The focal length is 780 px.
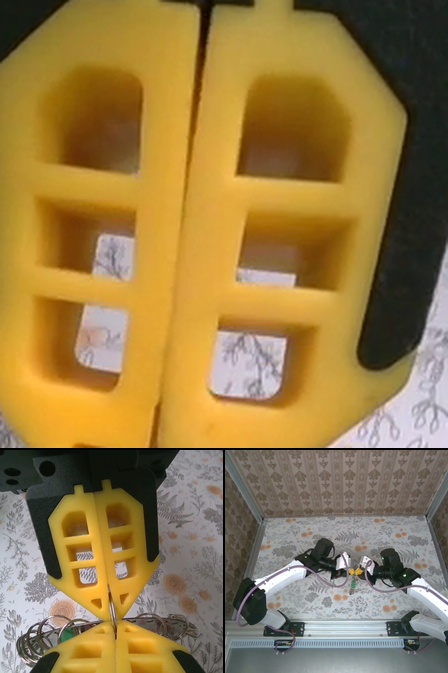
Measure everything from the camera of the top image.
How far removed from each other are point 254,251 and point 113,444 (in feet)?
0.093

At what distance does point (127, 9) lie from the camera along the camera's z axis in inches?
3.01

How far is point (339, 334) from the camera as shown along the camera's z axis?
8.1 centimetres

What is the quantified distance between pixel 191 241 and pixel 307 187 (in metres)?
0.013

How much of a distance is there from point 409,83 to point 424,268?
0.059ft

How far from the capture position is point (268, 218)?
0.081 m

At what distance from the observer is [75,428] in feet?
0.275

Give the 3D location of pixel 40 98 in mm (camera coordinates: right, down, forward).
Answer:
(-18, -12, 78)

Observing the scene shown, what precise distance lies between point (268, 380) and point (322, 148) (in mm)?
244

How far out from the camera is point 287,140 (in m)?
0.091

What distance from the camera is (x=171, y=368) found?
82mm

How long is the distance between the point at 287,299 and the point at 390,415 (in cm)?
24.8

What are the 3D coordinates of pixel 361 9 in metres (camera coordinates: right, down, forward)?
(0.012, -0.019, 0.075)

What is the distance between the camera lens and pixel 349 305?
0.081 meters

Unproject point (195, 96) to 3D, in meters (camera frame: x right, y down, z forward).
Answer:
(-0.003, -0.012, 0.079)

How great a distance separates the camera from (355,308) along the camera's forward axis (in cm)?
8.1

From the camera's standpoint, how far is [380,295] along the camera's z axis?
8.1cm
